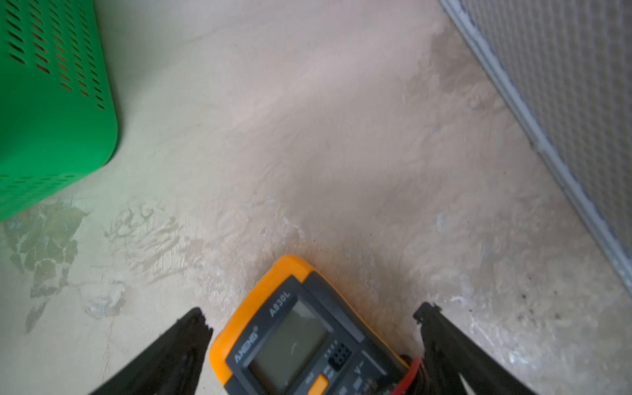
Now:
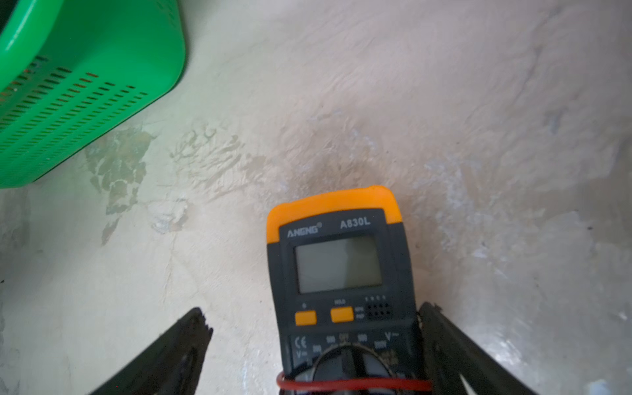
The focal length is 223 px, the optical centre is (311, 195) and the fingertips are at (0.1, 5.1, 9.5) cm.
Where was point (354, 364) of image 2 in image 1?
out of view
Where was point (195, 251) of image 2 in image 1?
[135, 337]
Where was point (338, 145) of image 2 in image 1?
[272, 232]
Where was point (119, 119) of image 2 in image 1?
[43, 197]
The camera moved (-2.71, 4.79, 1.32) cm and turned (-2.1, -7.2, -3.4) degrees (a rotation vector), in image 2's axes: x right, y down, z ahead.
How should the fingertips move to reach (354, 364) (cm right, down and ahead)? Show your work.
In image 1: out of view, so can't triangulate
Estimated depth ≈ 8.6 cm
Right of the camera ≈ 1.6 cm
Down from the camera ≈ 6.1 cm
From the fingertips = (right, down, depth) − fingertips = (1.6, 6.1, 8.6) − (0.1, 5.1, 9.5) = (1.5, 1.0, -0.9) cm
Between the fingers? yes
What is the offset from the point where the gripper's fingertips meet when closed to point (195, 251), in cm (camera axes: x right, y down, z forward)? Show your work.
In image 1: (135, 337)
Lens distortion: small, but non-square pixels can throw off triangulation
Estimated depth ≈ 18.4 cm
Right of the camera ≈ -9.6 cm
Down from the camera ≈ 4.3 cm
From the fingertips = (right, down, depth) − fingertips = (-9.6, 4.3, 18.4) − (0.1, 5.1, 9.5) = (-9.7, -0.8, 8.9) cm
Between the fingers? no
